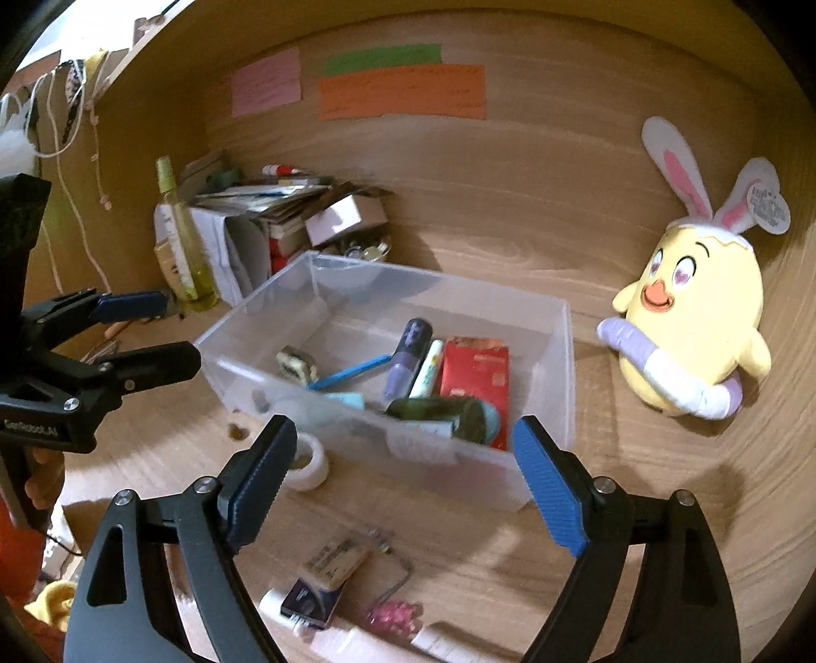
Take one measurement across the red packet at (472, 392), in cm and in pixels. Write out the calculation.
Real size ≈ 5.5 cm
Edge pixels: (440, 391), (508, 394)
Size in pixels = √((508 − 440)² + (394 − 391)²) = 68 px
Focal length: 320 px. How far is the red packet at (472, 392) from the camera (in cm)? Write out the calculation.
Distance = focal length × real size ÷ size in pixels = 320 × 5.5 ÷ 68 = 25.9 cm
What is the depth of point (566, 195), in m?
0.28
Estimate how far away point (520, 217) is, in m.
0.32
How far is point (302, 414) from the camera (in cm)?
19.1
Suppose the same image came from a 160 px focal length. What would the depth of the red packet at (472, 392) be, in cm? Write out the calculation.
Distance = focal length × real size ÷ size in pixels = 160 × 5.5 ÷ 68 = 12.9 cm
